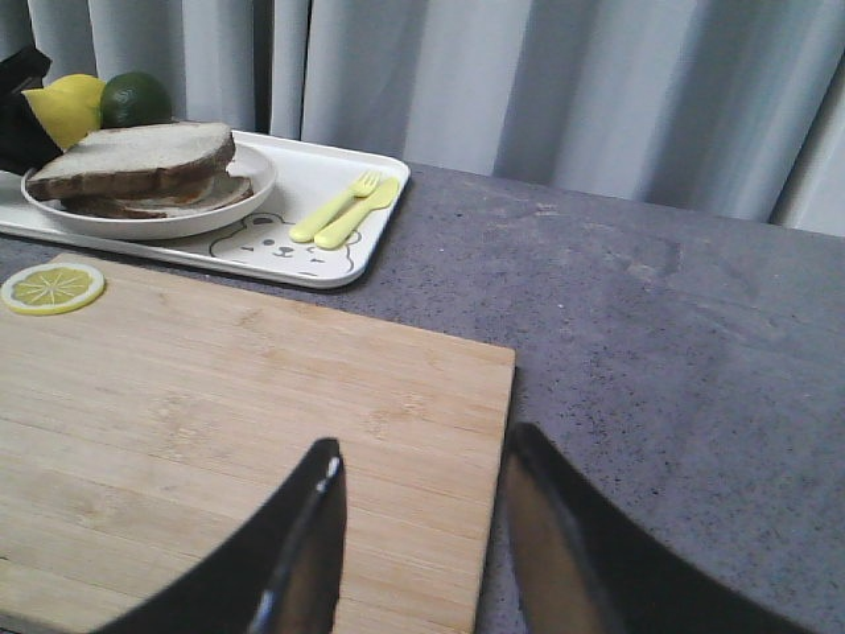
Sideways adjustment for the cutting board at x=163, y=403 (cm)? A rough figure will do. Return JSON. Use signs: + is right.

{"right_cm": -14}

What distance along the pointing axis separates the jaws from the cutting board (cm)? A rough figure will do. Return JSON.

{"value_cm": 21}

